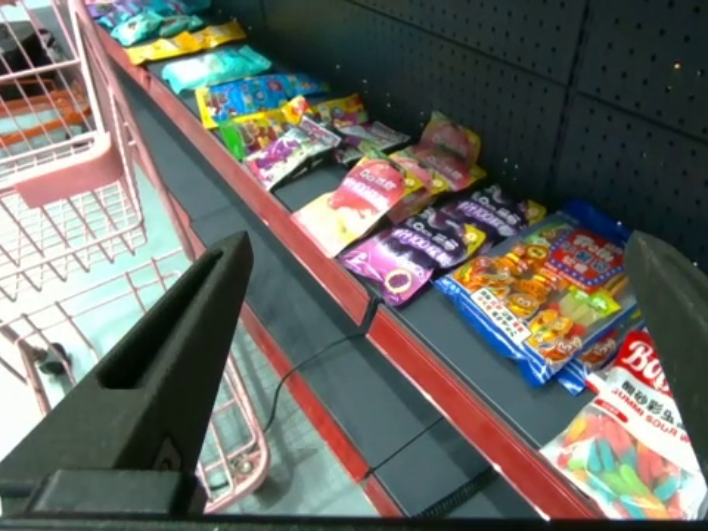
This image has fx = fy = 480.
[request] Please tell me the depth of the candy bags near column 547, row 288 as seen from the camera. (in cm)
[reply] 50.8
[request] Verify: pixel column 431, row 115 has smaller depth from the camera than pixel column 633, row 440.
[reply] No
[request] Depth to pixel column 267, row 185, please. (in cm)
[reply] 75.0
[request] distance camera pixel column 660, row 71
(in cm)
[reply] 46.1
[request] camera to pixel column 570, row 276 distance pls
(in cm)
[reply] 51.5
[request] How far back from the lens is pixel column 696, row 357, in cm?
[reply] 9.1
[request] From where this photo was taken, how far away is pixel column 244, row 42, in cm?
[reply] 126.5
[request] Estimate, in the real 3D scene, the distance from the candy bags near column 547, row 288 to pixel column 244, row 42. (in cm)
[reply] 107.3
